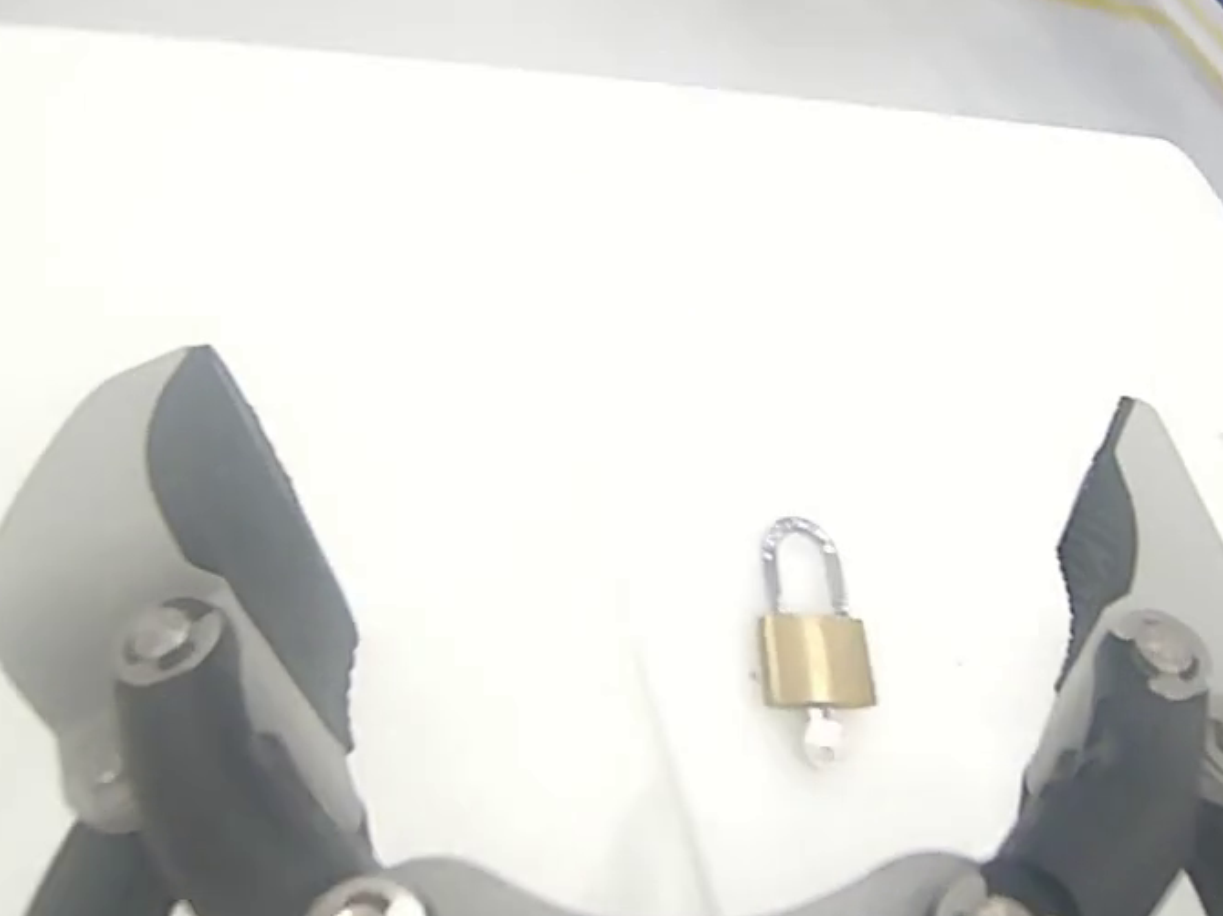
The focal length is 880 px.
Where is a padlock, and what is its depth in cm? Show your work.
Position in the image: (815, 657)
Opposite edges: (791, 516), (830, 759)
Apparent size = √((830 - 791)² + (759 - 516)²) = 246 px
Real size ≈ 9.6 cm
Distance from the camera = focal length · real size / apparent size = 880 · 9.6 / 246 = 34.3 cm
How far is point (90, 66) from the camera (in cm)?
34.2
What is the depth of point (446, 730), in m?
0.272
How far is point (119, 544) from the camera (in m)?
0.079
